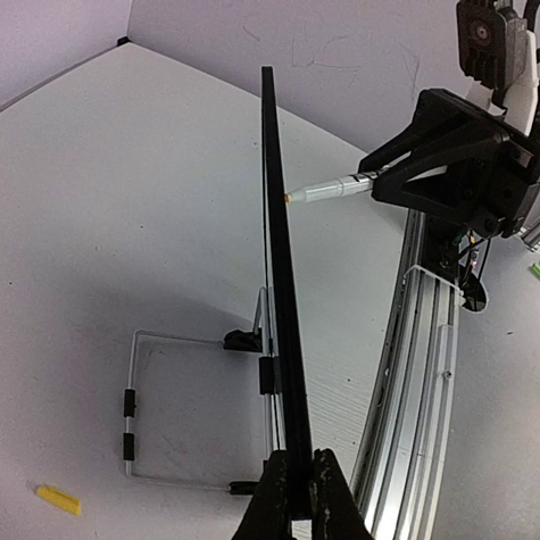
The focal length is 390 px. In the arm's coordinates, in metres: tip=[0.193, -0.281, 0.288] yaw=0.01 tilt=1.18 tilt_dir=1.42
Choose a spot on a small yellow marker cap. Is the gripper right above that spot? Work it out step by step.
Small yellow marker cap: at (57, 498)
Going straight down, the gripper lands at: (194, 510)
Offset right in the image ≈ -0.127 m
Offset up in the image ≈ -0.016 m, ignoring height (the point only appears above the landing spot because of the viewpoint)
Image right, in the arm's axes = (cos(yaw), sin(yaw)) = (cos(0.01), sin(0.01)) = (1.000, 0.010)
Image up, in the arm's axes = (-sin(yaw), cos(yaw)) = (-0.010, 1.000)
Move = offset right × image right + offset up × image up = -0.127 × (1.000, 0.010) + (-0.016) × (-0.010, 1.000) = (-0.127, -0.017) m
New position = tip + move = (0.193, -0.281) + (-0.127, -0.017) = (0.066, -0.298) m
Length of the move = √((-0.127)² + (-0.017)²) = 0.128 m
Lined up (within 0.02 m)? 0.128 ≥ 0.02, so no
